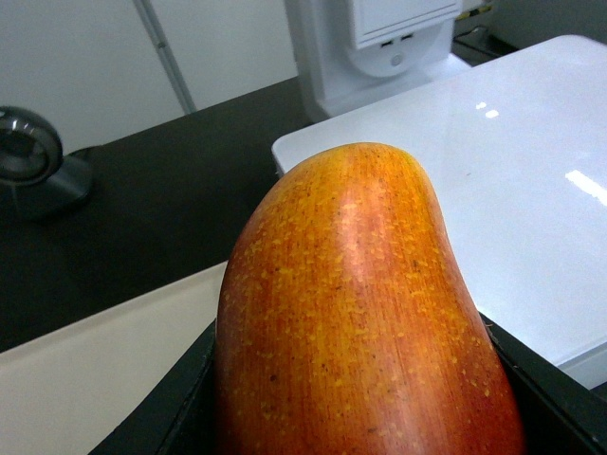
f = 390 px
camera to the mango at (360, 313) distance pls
0.065 meters
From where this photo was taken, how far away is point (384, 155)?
0.093 meters
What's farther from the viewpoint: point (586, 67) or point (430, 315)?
Point (586, 67)
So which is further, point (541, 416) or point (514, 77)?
Point (514, 77)
